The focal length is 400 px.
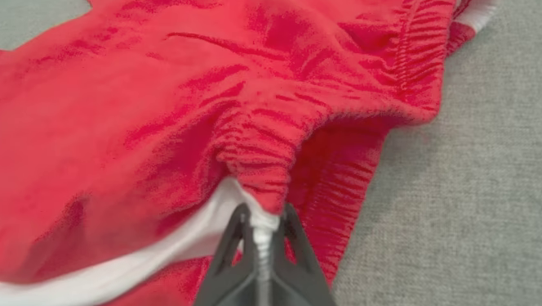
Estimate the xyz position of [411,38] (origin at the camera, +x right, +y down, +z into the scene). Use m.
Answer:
(0.052, -0.042, 0.157)

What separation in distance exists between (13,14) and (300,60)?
0.939 feet

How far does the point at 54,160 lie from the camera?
0.168 metres

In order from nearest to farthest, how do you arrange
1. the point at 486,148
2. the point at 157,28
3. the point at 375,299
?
the point at 375,299 < the point at 486,148 < the point at 157,28

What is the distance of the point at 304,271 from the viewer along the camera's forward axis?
0.252 ft

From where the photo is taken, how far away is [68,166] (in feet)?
0.535

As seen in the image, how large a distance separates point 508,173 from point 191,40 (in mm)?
146

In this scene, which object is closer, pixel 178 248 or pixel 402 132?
pixel 178 248

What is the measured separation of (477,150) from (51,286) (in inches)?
6.06

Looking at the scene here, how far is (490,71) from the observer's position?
6.81 inches

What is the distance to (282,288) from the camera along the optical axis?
7.3 centimetres

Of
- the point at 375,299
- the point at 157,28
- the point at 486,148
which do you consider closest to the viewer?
the point at 375,299

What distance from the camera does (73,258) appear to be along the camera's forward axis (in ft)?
0.435

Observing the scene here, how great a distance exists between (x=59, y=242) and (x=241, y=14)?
14.9 cm

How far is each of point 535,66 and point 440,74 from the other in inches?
2.16

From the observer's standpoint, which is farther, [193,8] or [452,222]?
[193,8]

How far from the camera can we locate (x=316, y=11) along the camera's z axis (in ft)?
0.590

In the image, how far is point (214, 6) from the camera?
23.8 centimetres

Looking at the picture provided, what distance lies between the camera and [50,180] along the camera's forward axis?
16.1 cm

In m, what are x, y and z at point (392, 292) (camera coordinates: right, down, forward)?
(0.035, 0.040, 0.116)

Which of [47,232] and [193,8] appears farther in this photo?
[193,8]

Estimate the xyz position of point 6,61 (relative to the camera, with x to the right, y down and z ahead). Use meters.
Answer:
(-0.152, -0.053, 0.226)

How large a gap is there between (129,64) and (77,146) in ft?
0.184
